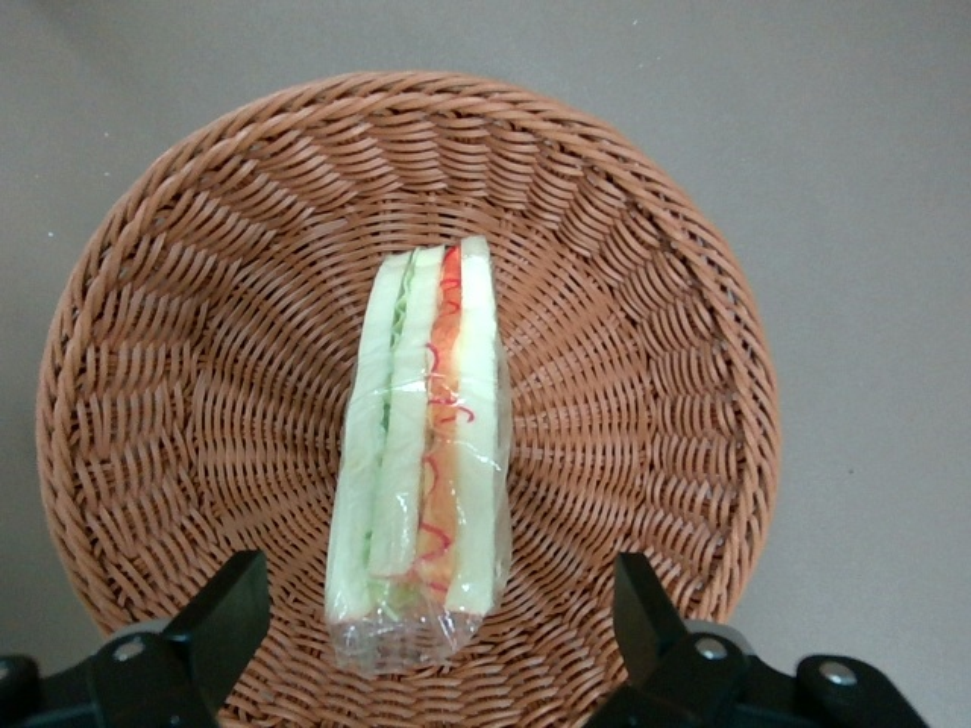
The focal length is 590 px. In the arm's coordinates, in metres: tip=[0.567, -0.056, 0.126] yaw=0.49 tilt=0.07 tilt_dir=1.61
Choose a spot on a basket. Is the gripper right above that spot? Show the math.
Basket: pixel (637, 348)
Going straight down, the gripper lands at: (445, 560)
Error right in the image ≈ 0.086 m
Error up in the image ≈ 0.051 m
Image right, in the arm's axes = (cos(yaw), sin(yaw)) = (cos(0.49), sin(0.49)) = (0.882, 0.471)
Image up, in the arm's axes = (-sin(yaw), cos(yaw)) = (-0.471, 0.882)
Move = error right × image right + error up × image up = 0.086 × (0.882, 0.471) + 0.051 × (-0.471, 0.882) = (0.052, 0.085) m
New position = tip + move = (0.567, -0.056) + (0.052, 0.085) = (0.619, 0.029) m
Distance to move = √(0.052² + 0.085²) = 0.100 m
Lined up (within 0.02 m)? 0.100 ≥ 0.02, so no
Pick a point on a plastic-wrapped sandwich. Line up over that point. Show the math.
Plastic-wrapped sandwich: pixel (424, 484)
Going straight down, the gripper lands at: (445, 560)
Error right in the image ≈ -0.006 m
Error up in the image ≈ 0.018 m
Image right, in the arm's axes = (cos(yaw), sin(yaw)) = (cos(0.49), sin(0.49)) = (0.882, 0.471)
Image up, in the arm's axes = (-sin(yaw), cos(yaw)) = (-0.471, 0.882)
Move = error right × image right + error up × image up = -0.006 × (0.882, 0.471) + 0.018 × (-0.471, 0.882) = (-0.014, 0.013) m
New position = tip + move = (0.567, -0.056) + (-0.014, 0.013) = (0.553, -0.043) m
Distance to move = √((-0.014)² + 0.013²) = 0.019 m
Lined up before the move (within 0.02 m)? 0.019 < 0.02, so yes
